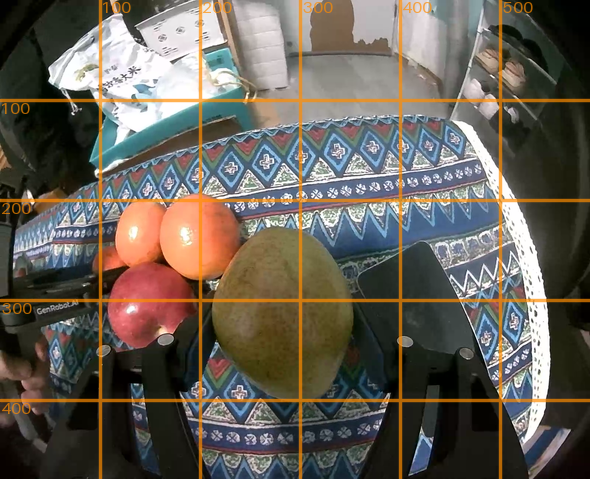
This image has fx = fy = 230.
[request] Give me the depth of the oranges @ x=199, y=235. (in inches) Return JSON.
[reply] {"answer_in": 5.7}
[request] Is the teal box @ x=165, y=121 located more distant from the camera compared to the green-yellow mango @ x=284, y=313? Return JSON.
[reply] {"answer": true}
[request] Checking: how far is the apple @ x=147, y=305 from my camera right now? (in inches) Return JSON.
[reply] {"answer_in": 4.9}
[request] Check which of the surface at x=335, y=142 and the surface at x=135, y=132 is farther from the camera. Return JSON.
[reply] {"answer": "surface at x=135, y=132"}
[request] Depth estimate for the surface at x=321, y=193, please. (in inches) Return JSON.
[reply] {"answer_in": 8.1}
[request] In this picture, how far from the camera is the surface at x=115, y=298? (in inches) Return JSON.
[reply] {"answer_in": 4.8}
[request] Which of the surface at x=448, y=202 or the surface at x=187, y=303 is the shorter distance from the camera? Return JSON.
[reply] {"answer": "surface at x=187, y=303"}
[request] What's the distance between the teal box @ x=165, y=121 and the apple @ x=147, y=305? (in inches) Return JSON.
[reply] {"answer_in": 13.7}
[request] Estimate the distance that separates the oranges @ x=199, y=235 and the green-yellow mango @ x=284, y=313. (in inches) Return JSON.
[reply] {"answer_in": 3.6}
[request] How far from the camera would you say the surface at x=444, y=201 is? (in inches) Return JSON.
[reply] {"answer_in": 7.2}
